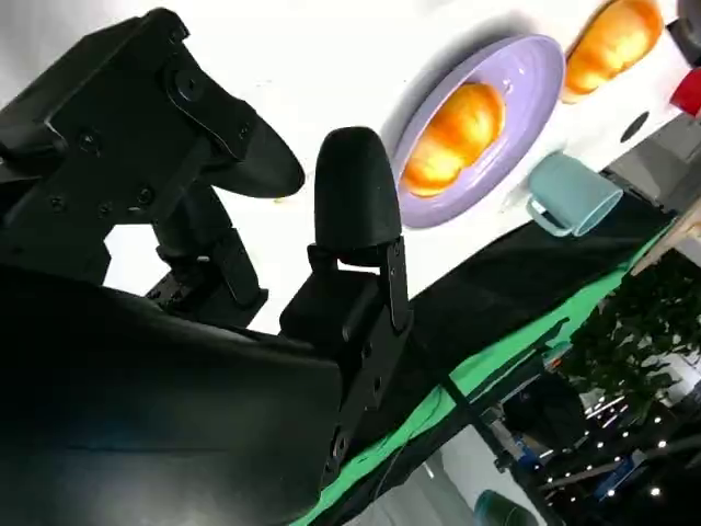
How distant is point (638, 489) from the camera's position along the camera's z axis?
4449mm

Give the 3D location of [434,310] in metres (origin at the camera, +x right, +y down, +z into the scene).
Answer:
(0.177, 0.092, 0.912)

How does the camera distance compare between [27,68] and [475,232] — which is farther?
[475,232]

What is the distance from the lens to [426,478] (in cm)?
164.5

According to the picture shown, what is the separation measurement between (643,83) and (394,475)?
95.0 cm

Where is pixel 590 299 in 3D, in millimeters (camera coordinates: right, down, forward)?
(617, 84, 1096)

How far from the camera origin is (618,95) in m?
0.55

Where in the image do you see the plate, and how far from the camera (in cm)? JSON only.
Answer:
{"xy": [528, 98], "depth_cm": 40.0}

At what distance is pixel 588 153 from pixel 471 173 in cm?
31.4

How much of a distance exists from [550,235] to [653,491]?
15.982ft

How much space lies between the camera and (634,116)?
64.7cm

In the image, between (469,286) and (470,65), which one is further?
(469,286)

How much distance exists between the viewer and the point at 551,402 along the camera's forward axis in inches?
112.22

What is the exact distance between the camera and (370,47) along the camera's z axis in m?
0.26

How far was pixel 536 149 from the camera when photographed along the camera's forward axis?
1.698ft

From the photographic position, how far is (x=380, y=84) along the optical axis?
29.2cm

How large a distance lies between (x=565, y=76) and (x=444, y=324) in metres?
0.58

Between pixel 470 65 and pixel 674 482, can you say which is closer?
pixel 470 65
